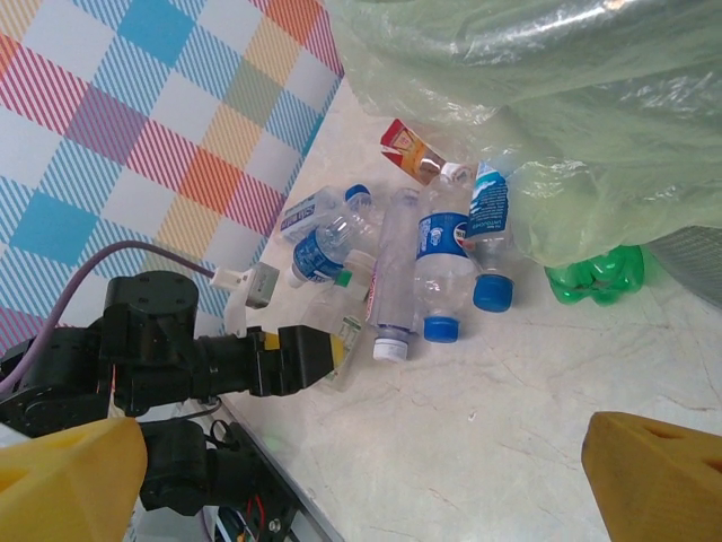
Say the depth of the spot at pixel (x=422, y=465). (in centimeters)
39.0

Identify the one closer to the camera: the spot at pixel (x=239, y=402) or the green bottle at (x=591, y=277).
green bottle at (x=591, y=277)

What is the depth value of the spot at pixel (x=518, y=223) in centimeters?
14.8

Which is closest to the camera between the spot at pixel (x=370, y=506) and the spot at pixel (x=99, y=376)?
spot at pixel (x=99, y=376)

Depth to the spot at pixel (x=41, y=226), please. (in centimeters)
64.5

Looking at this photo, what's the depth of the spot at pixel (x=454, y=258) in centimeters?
39.2

